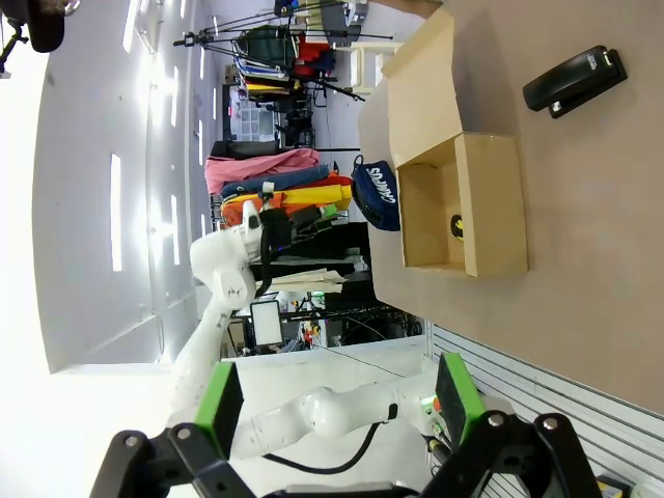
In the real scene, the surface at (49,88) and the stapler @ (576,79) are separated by 2.83 meters, point to point.
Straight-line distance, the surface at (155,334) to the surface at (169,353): 0.54 meters.
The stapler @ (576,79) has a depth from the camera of 0.28 meters.
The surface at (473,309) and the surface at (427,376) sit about 0.46 meters from each other.
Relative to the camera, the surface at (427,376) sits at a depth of 0.99 meters.
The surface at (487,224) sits 0.44 meters from the camera.
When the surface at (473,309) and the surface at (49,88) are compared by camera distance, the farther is the surface at (49,88).
